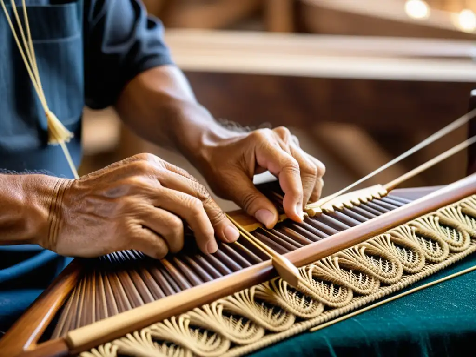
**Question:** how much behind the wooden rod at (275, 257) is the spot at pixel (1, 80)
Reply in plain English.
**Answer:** Just about 22 centimeters.

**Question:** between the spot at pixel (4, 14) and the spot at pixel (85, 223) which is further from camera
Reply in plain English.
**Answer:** The spot at pixel (4, 14) lies farther out.

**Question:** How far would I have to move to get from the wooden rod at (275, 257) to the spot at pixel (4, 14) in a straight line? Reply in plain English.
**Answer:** Around 51 centimeters.

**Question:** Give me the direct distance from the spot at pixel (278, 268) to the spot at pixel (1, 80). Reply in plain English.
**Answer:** Best guess: 48 centimeters.

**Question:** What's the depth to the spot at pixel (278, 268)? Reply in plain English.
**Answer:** Depth: 73 centimeters.

